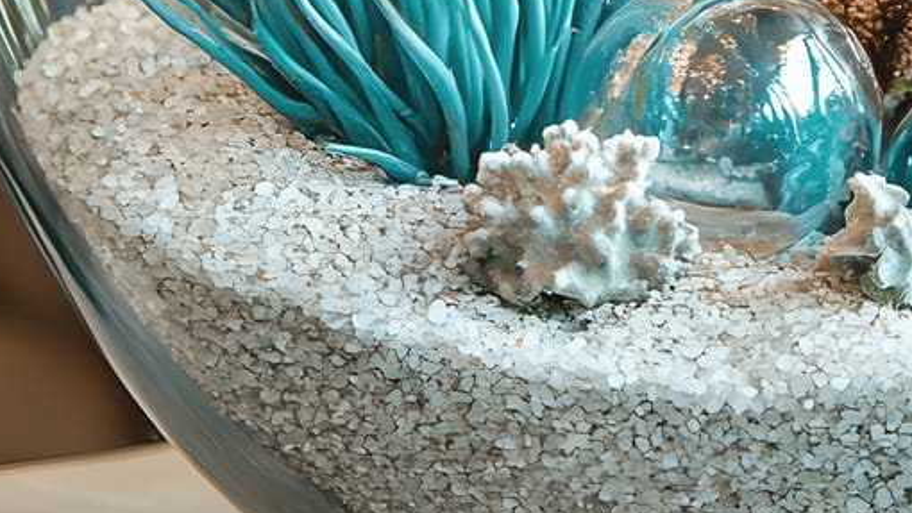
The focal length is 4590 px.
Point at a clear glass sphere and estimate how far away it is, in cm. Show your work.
Location: (739, 102)
Edge pixels: (614, 15), (846, 186)
Span in the image = √((846 - 614)² + (186 - 15)²) = 288 px
Physical span ≈ 4.8 cm
Distance from the camera = focal length · physical span / span in the image = 4590 · 4.8 / 288 = 76.5 cm
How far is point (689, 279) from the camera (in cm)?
75.1
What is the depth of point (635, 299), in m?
0.742
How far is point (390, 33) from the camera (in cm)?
76.9
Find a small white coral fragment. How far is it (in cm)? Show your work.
Location: (576, 220)
Edge pixels: (469, 210), (696, 231)
Span in the image = √((696 - 469)² + (231 - 210)²) = 228 px
Physical span ≈ 3.7 cm
Distance from the camera = focal length · physical span / span in the image = 4590 · 3.7 / 228 = 74.5 cm
